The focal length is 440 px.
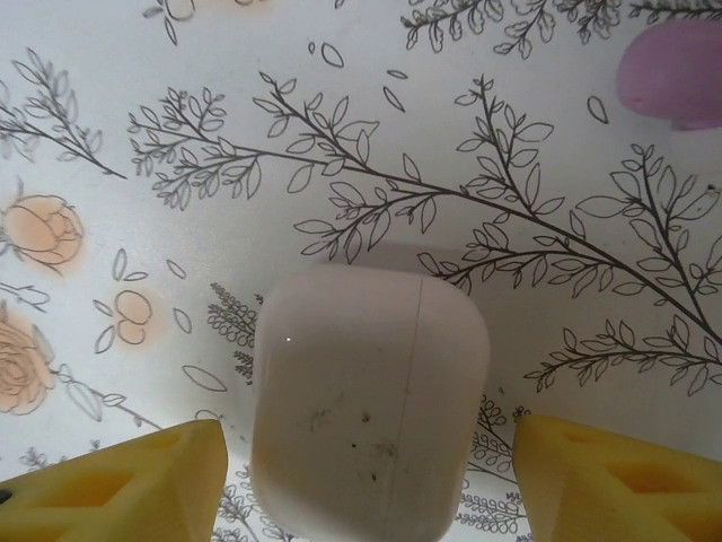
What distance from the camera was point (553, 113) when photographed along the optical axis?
81mm

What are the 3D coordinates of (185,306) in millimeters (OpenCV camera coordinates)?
(-40, 8, 99)

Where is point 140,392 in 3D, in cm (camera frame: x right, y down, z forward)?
(-5.5, 3.0, 10.6)

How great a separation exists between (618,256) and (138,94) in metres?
0.102

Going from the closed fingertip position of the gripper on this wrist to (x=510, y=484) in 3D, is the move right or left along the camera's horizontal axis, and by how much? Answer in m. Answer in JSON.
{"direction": "right", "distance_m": 0.033}

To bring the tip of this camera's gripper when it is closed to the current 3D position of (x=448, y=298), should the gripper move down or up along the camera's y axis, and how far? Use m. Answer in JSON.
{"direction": "up", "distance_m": 0.030}

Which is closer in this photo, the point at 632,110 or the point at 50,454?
the point at 632,110

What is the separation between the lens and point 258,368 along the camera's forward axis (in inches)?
3.32

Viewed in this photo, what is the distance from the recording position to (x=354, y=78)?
8.3 cm

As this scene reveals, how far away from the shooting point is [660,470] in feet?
0.228

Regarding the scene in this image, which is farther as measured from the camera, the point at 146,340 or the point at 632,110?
the point at 146,340

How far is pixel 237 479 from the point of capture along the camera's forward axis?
0.110 m

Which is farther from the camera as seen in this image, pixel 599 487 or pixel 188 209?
pixel 188 209

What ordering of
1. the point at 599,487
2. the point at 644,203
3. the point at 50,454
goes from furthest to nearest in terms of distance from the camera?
1. the point at 50,454
2. the point at 644,203
3. the point at 599,487

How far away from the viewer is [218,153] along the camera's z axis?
9.0 cm

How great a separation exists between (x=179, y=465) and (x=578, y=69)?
0.323 feet

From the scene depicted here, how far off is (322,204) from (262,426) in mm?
45

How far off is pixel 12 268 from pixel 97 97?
4.6 centimetres

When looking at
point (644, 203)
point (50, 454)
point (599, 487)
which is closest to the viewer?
point (599, 487)

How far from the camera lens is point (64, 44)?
87 mm

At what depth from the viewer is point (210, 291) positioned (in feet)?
0.321

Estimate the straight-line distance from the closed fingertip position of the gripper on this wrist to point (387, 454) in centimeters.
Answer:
1.2

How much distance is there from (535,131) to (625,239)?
0.092 feet

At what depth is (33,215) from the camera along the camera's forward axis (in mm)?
98

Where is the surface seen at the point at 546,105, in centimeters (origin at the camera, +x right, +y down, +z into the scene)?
(3.4, -3.1, 8.1)

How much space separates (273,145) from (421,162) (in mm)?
30

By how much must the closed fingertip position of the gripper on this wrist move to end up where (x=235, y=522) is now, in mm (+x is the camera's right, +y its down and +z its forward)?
(-35, 30, 21)
